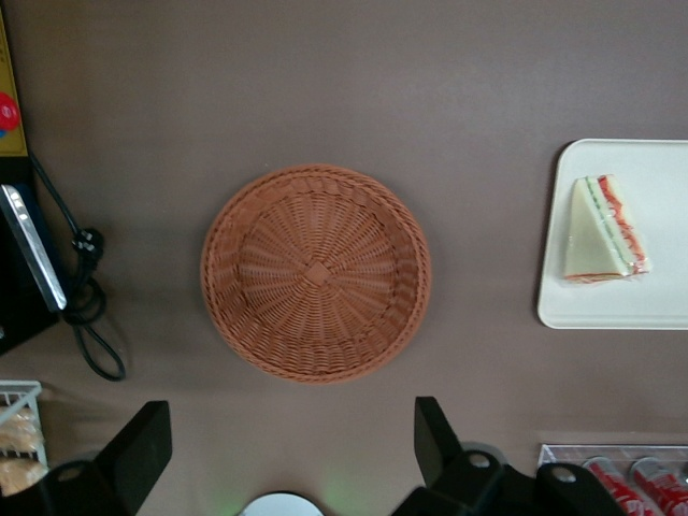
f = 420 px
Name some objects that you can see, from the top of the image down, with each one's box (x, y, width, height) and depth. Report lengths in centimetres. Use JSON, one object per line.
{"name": "white rectangular tray", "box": [538, 139, 150, 191], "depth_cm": 56.0}
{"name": "black power cable", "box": [29, 153, 97, 229], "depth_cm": 58.9}
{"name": "round wicker basket", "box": [201, 164, 230, 220], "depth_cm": 58.3}
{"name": "wrapped triangle sandwich", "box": [564, 175, 87, 108], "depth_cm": 55.0}
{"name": "packaged bread", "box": [0, 407, 44, 46], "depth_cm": 61.5}
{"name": "red soda can", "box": [631, 457, 57, 59], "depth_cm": 61.7}

